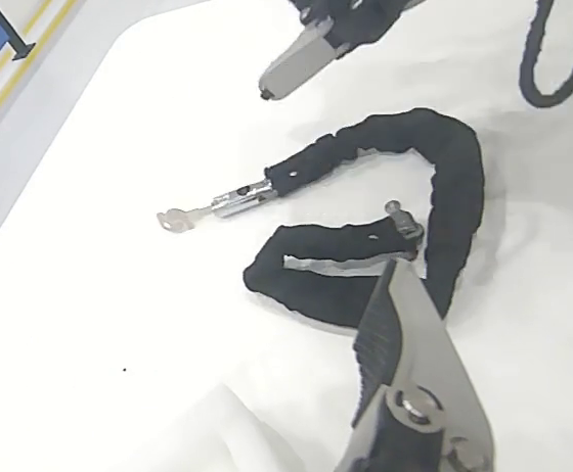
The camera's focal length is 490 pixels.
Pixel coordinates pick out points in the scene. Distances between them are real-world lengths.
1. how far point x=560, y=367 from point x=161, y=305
approx. 0.245 metres
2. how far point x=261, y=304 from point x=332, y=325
approx. 0.050 metres
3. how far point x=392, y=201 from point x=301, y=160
approx. 0.075 metres
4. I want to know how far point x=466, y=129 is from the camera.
approx. 0.371 metres
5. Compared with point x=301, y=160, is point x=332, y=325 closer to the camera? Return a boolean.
true
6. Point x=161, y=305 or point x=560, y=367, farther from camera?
point x=161, y=305
